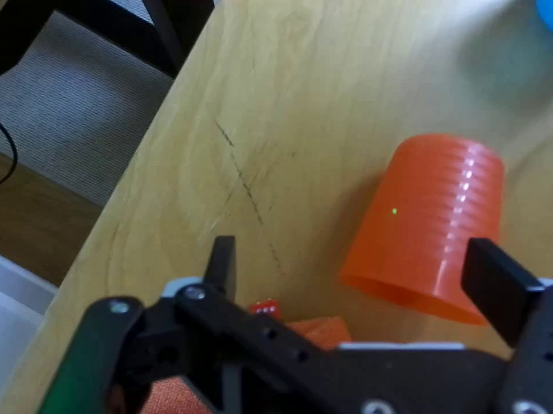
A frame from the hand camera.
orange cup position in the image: [423, 225]
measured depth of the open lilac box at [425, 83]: not found
